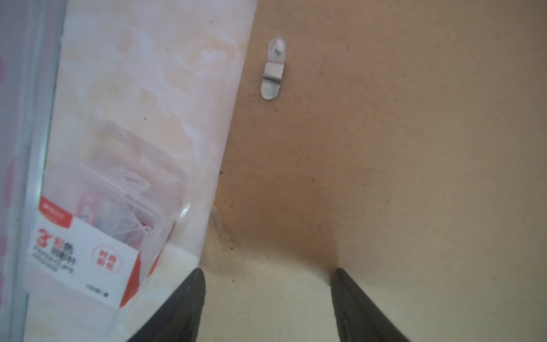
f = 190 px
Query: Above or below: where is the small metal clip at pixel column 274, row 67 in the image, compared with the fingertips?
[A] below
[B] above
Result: B
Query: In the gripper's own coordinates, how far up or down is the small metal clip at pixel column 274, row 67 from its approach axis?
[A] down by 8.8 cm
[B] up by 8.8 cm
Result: B
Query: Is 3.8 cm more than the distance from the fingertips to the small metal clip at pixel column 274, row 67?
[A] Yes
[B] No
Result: B
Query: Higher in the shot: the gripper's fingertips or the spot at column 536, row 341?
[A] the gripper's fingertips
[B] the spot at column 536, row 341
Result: A
